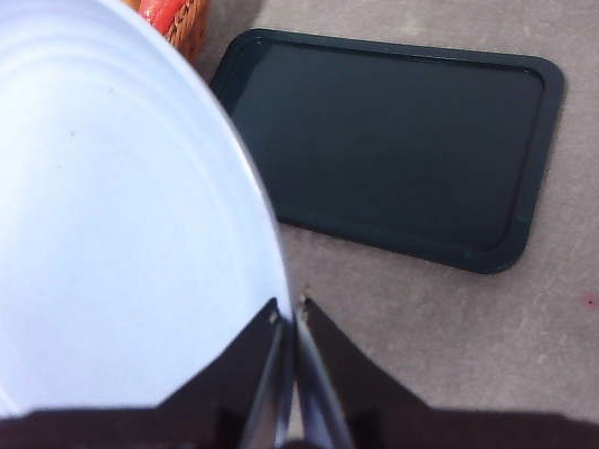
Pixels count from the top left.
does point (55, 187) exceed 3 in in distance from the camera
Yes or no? Yes.
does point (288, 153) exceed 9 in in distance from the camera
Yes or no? Yes.
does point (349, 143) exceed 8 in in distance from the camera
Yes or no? Yes.
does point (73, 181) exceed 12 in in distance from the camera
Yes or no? No.
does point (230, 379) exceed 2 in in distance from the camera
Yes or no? Yes.
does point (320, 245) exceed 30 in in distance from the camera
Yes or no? No.
